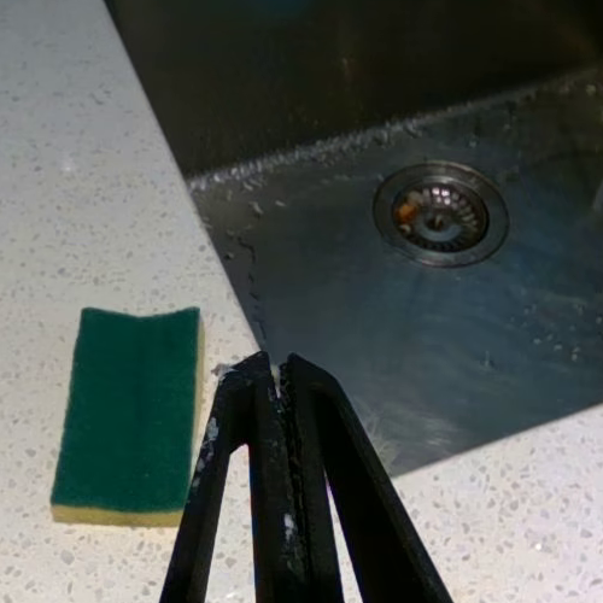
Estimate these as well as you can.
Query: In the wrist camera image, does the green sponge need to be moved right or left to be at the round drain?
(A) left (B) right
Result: (B) right
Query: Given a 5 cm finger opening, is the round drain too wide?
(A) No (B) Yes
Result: (B) Yes
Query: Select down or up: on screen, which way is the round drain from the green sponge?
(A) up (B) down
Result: (A) up
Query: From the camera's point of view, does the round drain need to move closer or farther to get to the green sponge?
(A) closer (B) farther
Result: (A) closer
